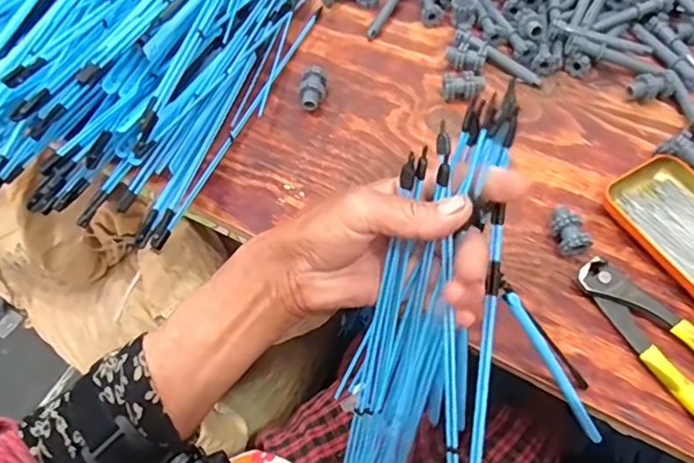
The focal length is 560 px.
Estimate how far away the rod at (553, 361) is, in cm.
37.1
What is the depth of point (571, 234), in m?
0.42
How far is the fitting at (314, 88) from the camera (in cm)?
51.1
